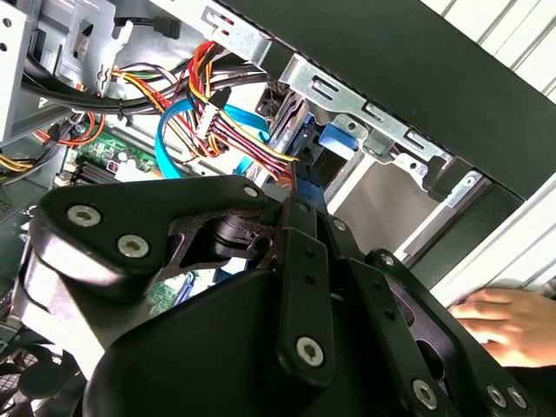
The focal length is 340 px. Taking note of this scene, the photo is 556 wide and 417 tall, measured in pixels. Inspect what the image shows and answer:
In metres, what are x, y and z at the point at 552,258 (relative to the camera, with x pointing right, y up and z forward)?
(0.305, -0.057, 0.375)

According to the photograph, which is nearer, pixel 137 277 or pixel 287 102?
pixel 137 277

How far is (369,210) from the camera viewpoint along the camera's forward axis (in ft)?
0.90

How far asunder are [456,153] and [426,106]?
0.03 meters

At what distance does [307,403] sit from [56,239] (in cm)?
5.6

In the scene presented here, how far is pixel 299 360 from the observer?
61 millimetres

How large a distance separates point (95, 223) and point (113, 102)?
8.44 inches

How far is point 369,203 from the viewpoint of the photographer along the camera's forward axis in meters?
0.28

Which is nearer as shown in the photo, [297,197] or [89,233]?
[89,233]

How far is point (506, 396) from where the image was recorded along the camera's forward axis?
0.08 m

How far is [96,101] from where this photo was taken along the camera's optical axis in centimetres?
24.3

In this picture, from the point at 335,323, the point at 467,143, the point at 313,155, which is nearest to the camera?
the point at 335,323

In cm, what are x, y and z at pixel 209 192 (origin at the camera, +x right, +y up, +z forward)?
(-2.0, 0.4, 10.1)

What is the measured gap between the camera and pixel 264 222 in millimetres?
113

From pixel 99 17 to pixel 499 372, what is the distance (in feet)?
0.91

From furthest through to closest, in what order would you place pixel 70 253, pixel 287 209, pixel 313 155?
pixel 313 155 → pixel 287 209 → pixel 70 253

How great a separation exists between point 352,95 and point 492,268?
1.137ft

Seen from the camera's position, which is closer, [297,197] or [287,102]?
[297,197]

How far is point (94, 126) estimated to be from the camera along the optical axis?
0.31 meters

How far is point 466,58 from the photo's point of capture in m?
0.13

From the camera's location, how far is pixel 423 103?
5.29 inches

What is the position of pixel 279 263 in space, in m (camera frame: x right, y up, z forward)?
(0.001, -0.015, 0.090)
